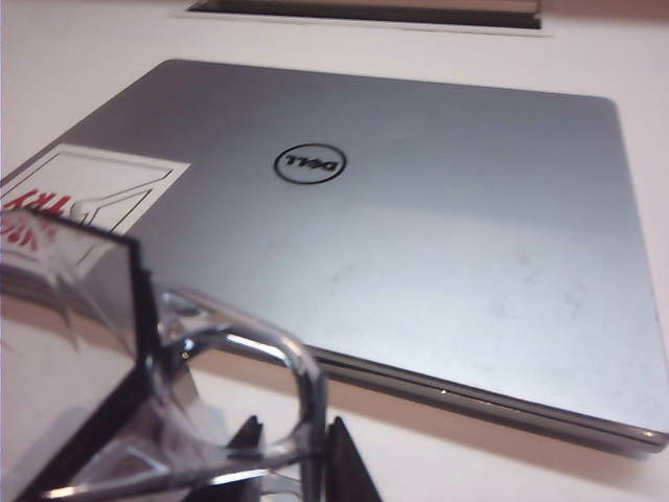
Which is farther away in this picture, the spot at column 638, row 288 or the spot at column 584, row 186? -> The spot at column 584, row 186.
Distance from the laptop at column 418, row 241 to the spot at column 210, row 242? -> 3.7 inches.
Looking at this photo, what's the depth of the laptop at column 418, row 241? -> 8.4 inches.
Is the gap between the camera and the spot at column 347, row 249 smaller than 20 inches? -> Yes.
